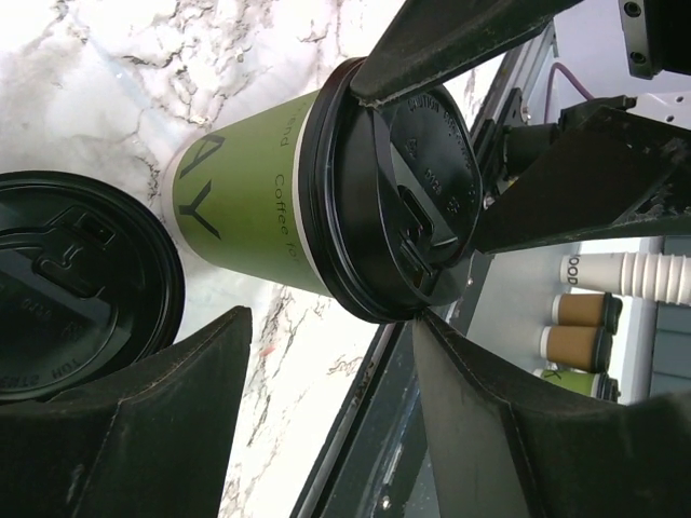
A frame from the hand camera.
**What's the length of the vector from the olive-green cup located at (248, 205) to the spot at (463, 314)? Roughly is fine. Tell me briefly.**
~38 centimeters

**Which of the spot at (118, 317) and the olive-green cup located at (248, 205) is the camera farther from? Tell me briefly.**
The spot at (118, 317).

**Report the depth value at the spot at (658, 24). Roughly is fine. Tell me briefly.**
Depth: 14 centimeters.

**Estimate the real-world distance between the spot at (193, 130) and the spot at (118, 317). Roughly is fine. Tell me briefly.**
9 centimeters or so.

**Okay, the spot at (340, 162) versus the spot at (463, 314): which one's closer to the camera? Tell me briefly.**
Should be the spot at (340, 162).

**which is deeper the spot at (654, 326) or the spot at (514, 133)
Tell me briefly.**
Farther: the spot at (654, 326)

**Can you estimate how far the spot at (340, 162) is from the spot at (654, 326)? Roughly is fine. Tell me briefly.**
Estimated: 252 centimeters.

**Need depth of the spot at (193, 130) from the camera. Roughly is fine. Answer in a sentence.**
The spot at (193, 130) sits about 20 centimeters away.

